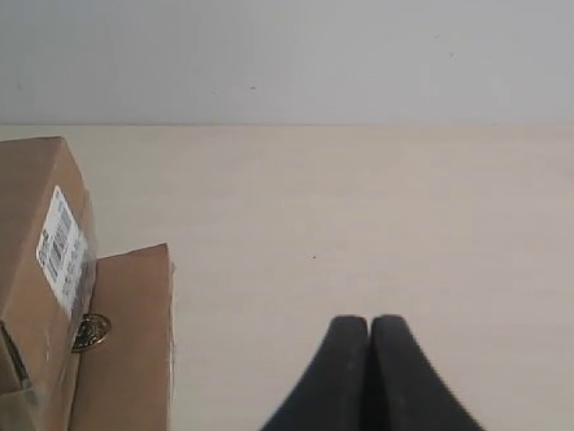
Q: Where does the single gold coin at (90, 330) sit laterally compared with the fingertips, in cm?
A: 16.6 cm left
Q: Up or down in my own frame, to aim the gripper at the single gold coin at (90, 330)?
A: Down
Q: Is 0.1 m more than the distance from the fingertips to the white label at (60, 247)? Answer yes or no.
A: No
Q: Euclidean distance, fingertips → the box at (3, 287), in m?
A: About 0.225 m
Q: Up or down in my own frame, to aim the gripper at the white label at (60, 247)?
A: Down
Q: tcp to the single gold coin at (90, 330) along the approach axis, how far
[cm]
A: About 24.1 cm
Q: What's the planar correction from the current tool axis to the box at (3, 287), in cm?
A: 15.5 cm left, then 6.8 cm down
